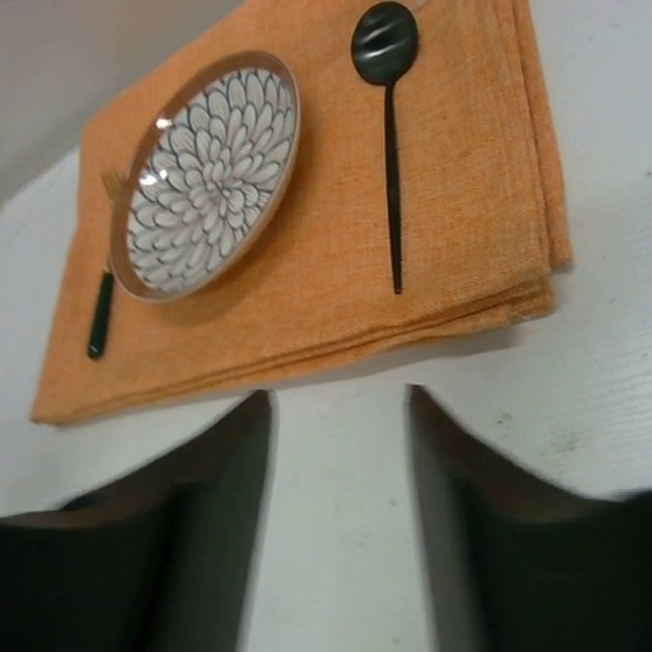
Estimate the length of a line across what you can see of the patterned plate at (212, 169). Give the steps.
Physical size ≈ 19.9 cm
Edges: (147, 298), (269, 55)
Apparent size = sqrt((269 - 147)^2 + (298 - 55)^2) = 272 px
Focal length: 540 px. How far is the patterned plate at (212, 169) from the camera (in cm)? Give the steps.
Distance from the camera = focal length * physical size / apparent size = 540 * 19.9 / 272 = 39.5 cm
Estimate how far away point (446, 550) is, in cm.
9.3
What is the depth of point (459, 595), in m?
0.081
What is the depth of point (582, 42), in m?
0.292
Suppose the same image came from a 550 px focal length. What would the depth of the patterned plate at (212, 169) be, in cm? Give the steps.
Distance from the camera = focal length * physical size / apparent size = 550 * 19.9 / 272 = 40.2 cm
